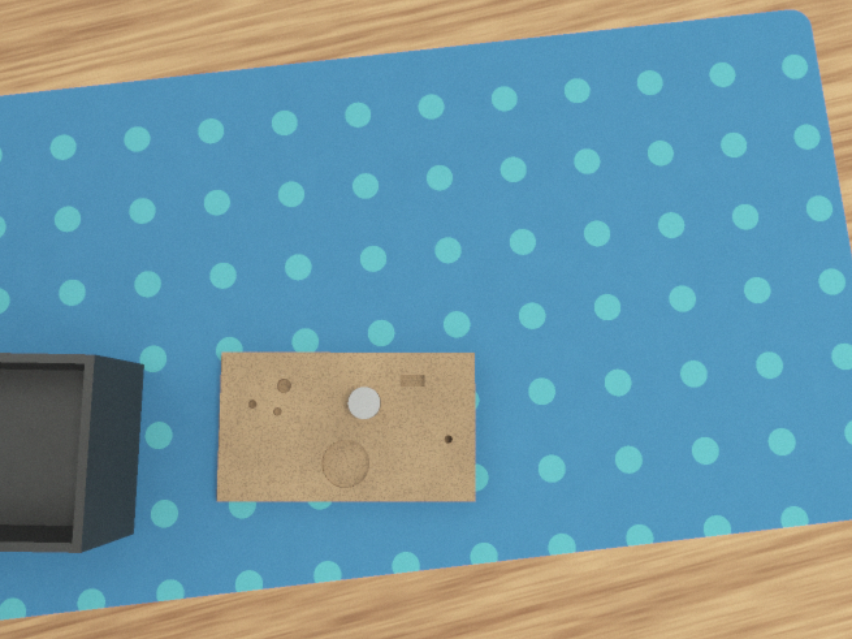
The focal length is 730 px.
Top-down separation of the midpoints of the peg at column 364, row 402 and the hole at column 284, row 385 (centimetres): 5.2
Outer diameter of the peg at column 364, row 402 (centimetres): 1.9
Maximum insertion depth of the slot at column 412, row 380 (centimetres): 0.4
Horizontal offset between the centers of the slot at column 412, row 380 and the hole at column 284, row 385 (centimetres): 8.0
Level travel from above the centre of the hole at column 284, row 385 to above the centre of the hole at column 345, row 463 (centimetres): 6.2
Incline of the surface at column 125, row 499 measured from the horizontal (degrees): 90
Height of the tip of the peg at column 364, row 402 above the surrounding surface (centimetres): 0.9
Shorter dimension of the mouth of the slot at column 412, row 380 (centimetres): 0.7
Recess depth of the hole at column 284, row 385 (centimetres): 0.5
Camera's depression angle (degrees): 82
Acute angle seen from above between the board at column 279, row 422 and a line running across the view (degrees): 0
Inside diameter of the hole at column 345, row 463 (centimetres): 2.9
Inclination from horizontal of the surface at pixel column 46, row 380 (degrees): 0
